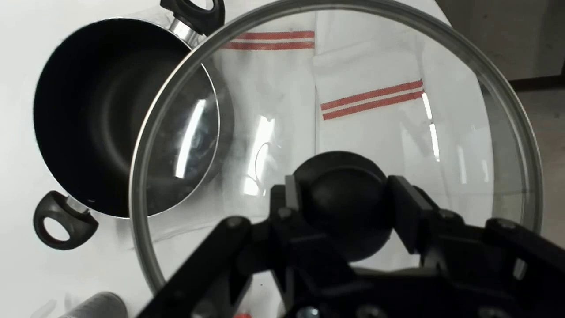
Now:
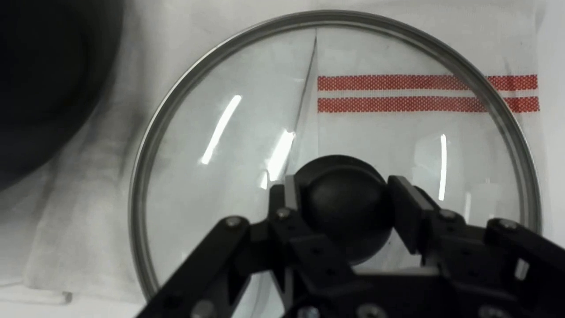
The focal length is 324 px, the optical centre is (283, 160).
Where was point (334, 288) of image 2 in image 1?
on the gripper
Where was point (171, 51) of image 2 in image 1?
[253, 106]
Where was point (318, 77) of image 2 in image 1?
[322, 103]
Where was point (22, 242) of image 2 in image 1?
[215, 202]
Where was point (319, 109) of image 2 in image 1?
[326, 118]
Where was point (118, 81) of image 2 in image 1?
[234, 126]
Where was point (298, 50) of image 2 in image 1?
[310, 92]
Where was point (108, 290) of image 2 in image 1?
[256, 213]
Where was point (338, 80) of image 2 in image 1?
[331, 102]
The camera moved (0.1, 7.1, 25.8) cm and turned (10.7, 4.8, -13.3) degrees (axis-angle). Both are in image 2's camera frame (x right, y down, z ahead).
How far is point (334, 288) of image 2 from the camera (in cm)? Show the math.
Same point in image 1: it moves with the camera, so can't triangulate
Estimated depth ≈ 8.2 cm
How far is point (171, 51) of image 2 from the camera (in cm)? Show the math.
Same point in image 1: (253, 106)
Lens distortion: small
Corrected for the turn = (253, 106) rotated by (-10.7, -4.8, 13.3) degrees = (232, 158)
Disparity in y = 158 - 51 = 107 px
Pixels from centre = 158 - 160 = -2 px
Depth = (focal length * move down - pixels from centre * move ahead) / disparity = (324 * 7.1 - (-2) * 25.8) / 107 = (2300.4 - (-51.6)) / 107 = 2352 / 107 = 22.0 cm
